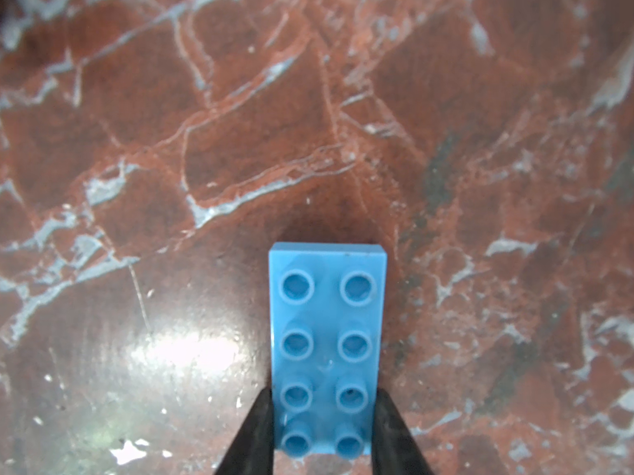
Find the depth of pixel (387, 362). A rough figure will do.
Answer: 9 cm
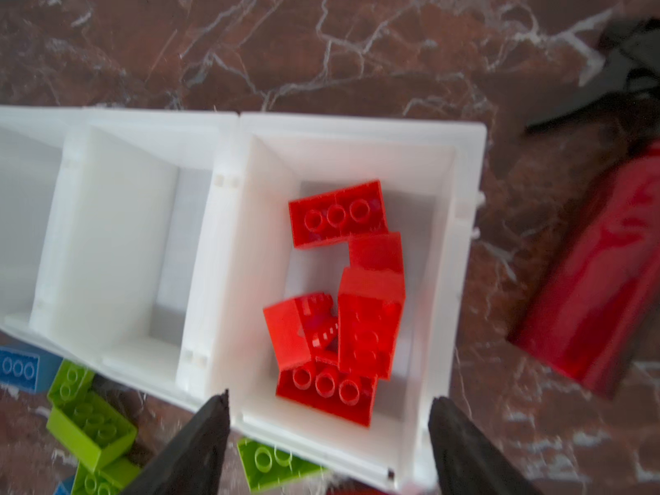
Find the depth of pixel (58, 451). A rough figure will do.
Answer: 27 cm
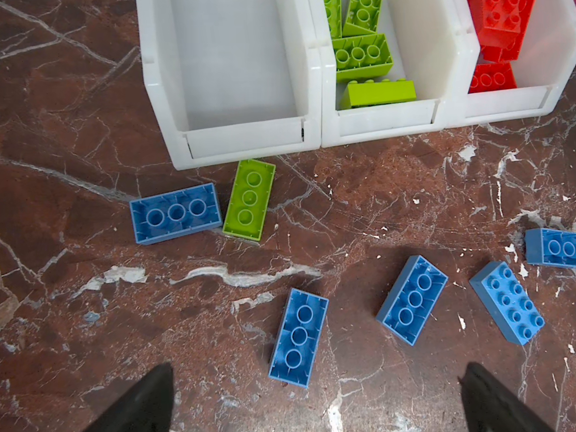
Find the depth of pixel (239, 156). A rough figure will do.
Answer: 26 cm
